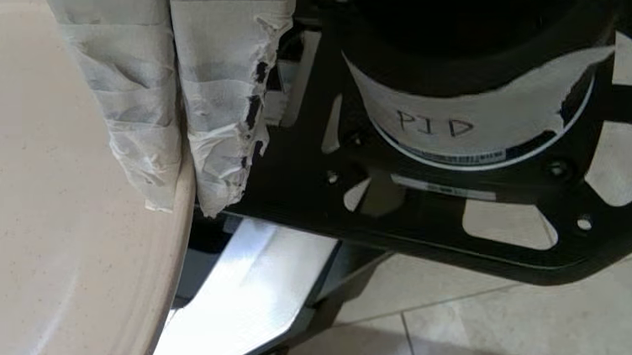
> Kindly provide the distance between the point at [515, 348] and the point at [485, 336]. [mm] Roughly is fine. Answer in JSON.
{"result_mm": 33}
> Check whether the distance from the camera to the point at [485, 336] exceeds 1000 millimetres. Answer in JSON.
{"result": false}
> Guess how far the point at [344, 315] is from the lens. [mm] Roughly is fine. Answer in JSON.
{"result_mm": 699}
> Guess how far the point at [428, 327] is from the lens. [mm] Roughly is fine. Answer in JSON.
{"result_mm": 678}
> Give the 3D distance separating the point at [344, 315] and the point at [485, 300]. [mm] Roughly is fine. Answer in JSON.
{"result_mm": 165}
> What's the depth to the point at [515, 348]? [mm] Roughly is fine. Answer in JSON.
{"result_mm": 652}
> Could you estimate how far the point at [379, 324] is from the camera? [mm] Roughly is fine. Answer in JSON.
{"result_mm": 688}
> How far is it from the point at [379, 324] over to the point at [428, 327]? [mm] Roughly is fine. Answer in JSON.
{"result_mm": 56}
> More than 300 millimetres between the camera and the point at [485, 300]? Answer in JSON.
{"result": true}
